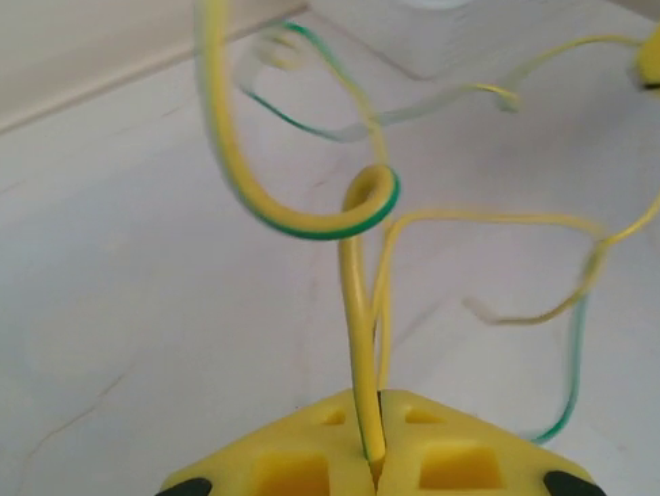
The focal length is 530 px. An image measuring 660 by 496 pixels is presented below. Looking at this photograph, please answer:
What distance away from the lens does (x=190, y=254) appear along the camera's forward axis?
1.300 ft

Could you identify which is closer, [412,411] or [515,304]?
[412,411]

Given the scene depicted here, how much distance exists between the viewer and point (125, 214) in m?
0.423

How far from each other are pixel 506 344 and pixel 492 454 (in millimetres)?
286

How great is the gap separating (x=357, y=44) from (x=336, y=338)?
0.345m

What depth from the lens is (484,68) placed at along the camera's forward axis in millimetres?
518

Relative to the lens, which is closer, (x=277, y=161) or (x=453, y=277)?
(x=453, y=277)

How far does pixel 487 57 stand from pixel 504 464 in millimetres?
532

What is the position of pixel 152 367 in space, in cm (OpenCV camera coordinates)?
(-11.0, 7.4, 34.3)

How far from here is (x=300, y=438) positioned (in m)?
0.075

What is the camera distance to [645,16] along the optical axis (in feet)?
1.994

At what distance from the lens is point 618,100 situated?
48.0 cm

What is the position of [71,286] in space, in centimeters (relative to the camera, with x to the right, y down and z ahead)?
(-17.9, 2.6, 38.4)

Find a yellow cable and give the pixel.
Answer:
(362, 305)

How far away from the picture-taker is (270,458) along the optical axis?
73 millimetres

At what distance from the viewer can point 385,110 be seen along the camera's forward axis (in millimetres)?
485

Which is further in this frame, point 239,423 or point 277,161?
point 277,161

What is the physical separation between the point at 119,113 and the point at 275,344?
0.947 ft
